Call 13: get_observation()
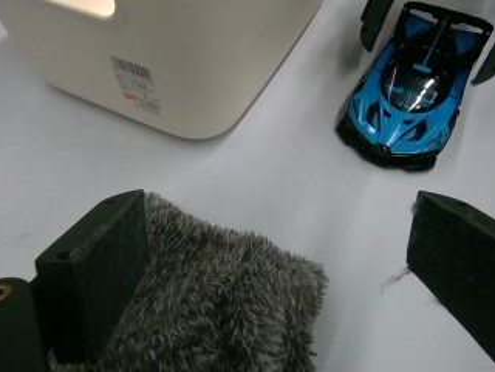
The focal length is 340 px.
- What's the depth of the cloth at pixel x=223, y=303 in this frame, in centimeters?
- 14.0 centimetres
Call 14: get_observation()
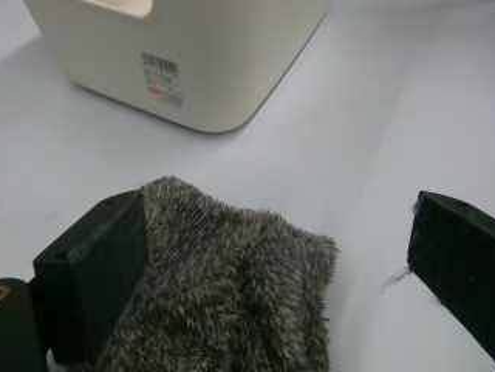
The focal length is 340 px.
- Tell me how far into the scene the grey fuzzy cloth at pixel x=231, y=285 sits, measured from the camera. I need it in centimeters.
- 15.2 centimetres
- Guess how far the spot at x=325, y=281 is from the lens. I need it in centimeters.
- 16.3 centimetres
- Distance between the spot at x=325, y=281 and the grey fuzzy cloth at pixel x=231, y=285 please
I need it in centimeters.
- 4.7 centimetres
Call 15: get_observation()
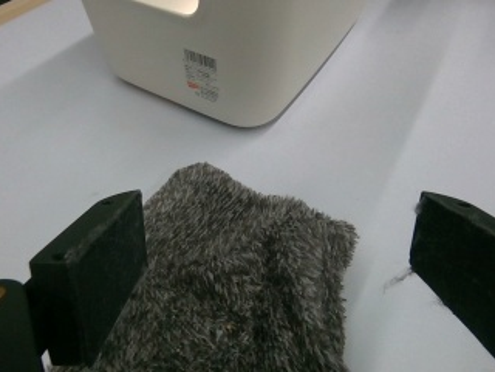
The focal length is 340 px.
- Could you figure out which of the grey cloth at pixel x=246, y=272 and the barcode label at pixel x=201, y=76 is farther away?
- The barcode label
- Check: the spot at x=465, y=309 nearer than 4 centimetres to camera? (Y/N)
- N
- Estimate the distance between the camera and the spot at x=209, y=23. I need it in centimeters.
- 19.7 centimetres
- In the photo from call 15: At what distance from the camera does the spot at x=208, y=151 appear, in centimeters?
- 25.1 centimetres
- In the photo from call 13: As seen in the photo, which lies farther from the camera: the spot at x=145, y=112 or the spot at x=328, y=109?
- The spot at x=328, y=109
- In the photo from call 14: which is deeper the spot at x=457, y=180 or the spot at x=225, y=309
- The spot at x=457, y=180
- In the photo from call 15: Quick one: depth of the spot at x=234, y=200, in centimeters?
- 20.7 centimetres
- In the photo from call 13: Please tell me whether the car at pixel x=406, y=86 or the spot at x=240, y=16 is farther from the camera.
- The car at pixel x=406, y=86
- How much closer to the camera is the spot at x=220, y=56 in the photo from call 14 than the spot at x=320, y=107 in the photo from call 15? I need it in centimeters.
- 9.5 centimetres
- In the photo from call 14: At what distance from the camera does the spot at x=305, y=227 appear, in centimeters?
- 20.6 centimetres
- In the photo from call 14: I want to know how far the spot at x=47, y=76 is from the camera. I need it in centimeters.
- 28.6 centimetres
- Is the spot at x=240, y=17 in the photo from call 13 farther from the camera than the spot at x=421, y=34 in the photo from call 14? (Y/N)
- N
